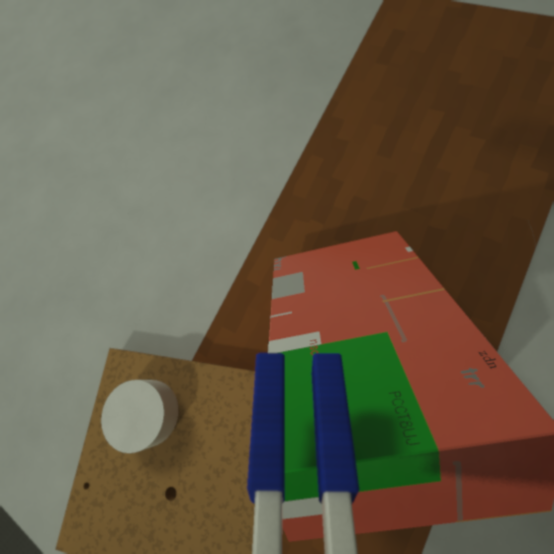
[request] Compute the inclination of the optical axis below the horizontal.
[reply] 70°
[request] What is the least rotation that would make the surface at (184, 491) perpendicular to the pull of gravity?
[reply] 0°
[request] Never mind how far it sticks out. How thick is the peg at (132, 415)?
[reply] 0.05 meters
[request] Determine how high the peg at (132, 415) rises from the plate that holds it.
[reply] 0.02 meters
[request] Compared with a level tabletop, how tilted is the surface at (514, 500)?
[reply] 44°
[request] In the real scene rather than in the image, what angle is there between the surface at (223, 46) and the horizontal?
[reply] 0°
